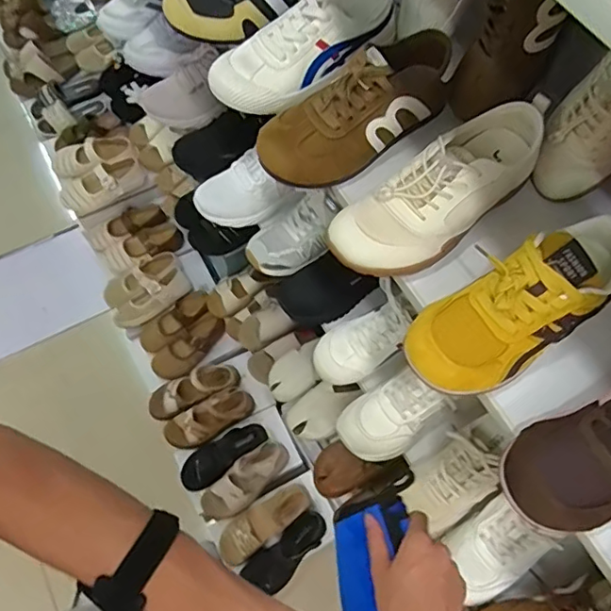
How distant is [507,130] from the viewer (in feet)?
1.847

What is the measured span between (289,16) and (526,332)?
43.4cm

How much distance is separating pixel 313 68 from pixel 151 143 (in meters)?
1.205

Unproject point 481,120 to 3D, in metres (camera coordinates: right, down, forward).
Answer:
(0.180, -0.189, 0.560)

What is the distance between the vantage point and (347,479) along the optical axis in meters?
1.034

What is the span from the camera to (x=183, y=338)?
62.80 inches

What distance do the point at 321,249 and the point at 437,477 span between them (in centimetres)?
39.7

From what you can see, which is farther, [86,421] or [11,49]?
[11,49]

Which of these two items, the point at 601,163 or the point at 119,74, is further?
the point at 119,74

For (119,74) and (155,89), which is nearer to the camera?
(155,89)

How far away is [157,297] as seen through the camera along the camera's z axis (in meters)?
1.618

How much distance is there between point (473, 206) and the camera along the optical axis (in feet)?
1.746

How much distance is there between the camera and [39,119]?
199.6cm

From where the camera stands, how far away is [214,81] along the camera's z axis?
620 millimetres

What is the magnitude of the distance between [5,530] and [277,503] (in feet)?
3.574

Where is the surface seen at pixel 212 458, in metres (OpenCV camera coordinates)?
(-0.246, 0.407, 1.455)

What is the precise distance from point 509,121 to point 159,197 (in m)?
1.404

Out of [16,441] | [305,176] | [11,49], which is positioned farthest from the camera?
[11,49]

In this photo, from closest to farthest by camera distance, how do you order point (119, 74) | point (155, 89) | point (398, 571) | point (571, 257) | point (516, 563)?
point (571, 257) → point (398, 571) → point (516, 563) → point (155, 89) → point (119, 74)

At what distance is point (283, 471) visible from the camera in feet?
4.842

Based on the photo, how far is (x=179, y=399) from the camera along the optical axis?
1486 millimetres

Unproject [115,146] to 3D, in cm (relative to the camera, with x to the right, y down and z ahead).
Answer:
(-58.4, -48.9, 168.6)

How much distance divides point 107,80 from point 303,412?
4.607ft
